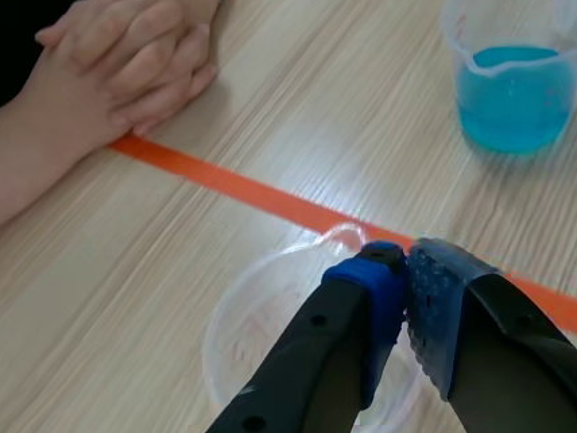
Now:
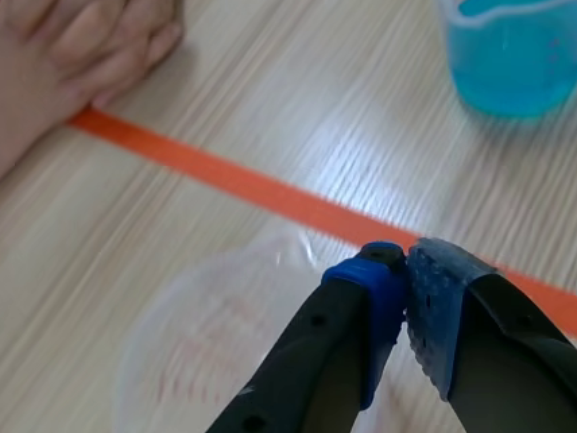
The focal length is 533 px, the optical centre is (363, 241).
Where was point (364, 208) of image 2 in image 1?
[385, 225]
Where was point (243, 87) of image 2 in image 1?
[273, 120]
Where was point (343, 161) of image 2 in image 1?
[365, 185]
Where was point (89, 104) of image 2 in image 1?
[130, 131]
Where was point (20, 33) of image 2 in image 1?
[82, 66]
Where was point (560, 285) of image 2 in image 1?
[554, 287]
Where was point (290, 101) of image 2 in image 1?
[316, 134]
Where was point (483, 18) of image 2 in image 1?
[496, 69]
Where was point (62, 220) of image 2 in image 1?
[105, 231]
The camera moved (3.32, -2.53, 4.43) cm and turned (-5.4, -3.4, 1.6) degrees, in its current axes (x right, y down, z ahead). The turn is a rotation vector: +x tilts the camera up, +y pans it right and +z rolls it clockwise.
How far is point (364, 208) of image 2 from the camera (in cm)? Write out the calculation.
Match in image 1: (385, 225)
Lens distortion: small
With the camera's turn undone = (385, 225) rotated by (5.4, 3.4, -1.6) degrees = (416, 173)
Shift in x = 416 - 364 = 52 px
Pixels from centre = 416 - 363 = 53 px
Depth = (focal length · move right - pixels from centre · move ahead) / shift = (533 · 3.32 - 53 · 4.43) / 52 = (1769.56 - 234.79) / 52 = 1534.77 / 52 = 29.5 cm
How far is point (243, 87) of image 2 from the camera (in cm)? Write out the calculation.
Match in image 1: (273, 120)
Lens distortion: small
With the camera's turn undone = (273, 120) rotated by (5.4, 3.4, -1.6) degrees = (299, 69)
Shift in x = 299 - 243 = 56 px
Pixels from centre = 299 - 363 = -64 px
Depth = (focal length · move right - pixels from centre · move ahead) / shift = (533 · 3.32 - (-64) · 4.43) / 56 = (1769.56 - (-283.52)) / 56 = 2053.08 / 56 = 36.7 cm
